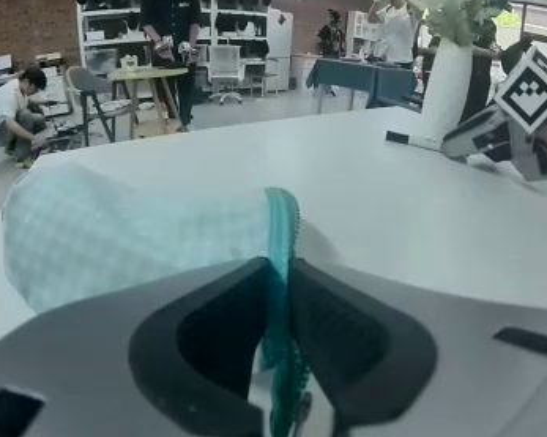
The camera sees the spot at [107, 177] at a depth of 0.247 meters.
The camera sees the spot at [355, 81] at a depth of 1.767 meters.
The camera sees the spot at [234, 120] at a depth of 2.748 meters.
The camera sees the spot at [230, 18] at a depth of 2.823 meters.
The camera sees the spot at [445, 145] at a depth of 0.315 meters.
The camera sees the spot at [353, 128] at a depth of 0.402 meters.
